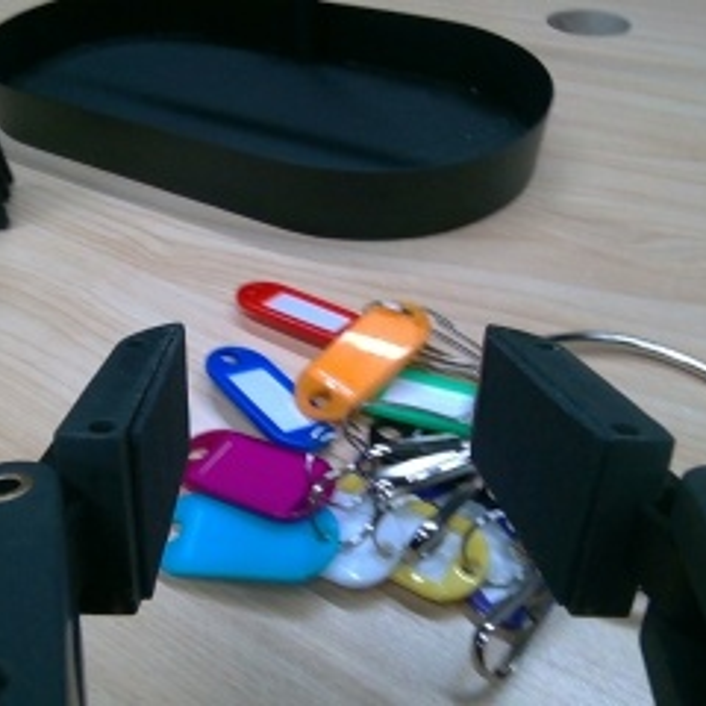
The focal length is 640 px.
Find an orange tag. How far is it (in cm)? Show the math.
Position in the image: (375, 345)
Opposite edges: (308, 413), (414, 307)
Size in the image = sqrt((414 - 308)^2 + (413 - 307)^2) = 150 px
Real size: about 4.6 cm
Distance from the camera = focal length * real size / size in the image = 640 * 4.6 / 150 = 19.6 cm
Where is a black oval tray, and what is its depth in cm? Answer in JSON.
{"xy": [336, 119], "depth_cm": 31.3}
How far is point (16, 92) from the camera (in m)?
0.289
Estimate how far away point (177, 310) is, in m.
0.219
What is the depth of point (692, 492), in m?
0.066
